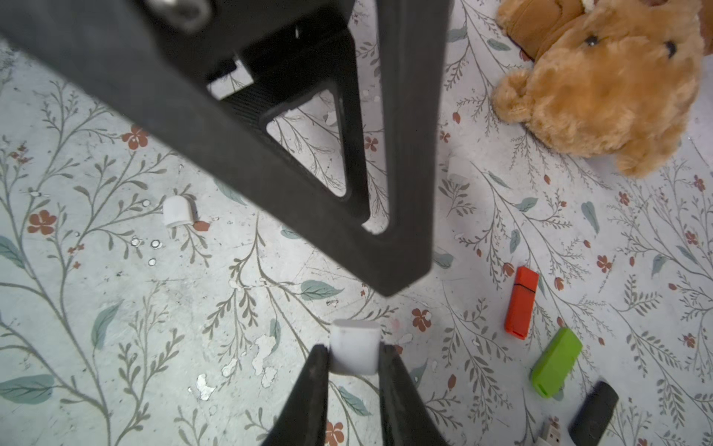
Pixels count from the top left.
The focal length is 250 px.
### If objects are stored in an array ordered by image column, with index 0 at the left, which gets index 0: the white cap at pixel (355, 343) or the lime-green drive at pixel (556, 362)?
The white cap.

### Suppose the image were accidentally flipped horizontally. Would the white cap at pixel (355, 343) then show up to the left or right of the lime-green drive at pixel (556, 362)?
Right.

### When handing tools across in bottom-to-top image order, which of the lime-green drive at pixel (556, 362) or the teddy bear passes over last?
The teddy bear.

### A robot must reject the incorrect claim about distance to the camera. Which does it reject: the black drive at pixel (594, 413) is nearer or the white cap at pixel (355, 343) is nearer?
The black drive is nearer.

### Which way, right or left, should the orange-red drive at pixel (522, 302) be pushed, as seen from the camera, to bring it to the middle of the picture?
Left.

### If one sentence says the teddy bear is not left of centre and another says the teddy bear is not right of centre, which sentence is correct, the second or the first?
The first.

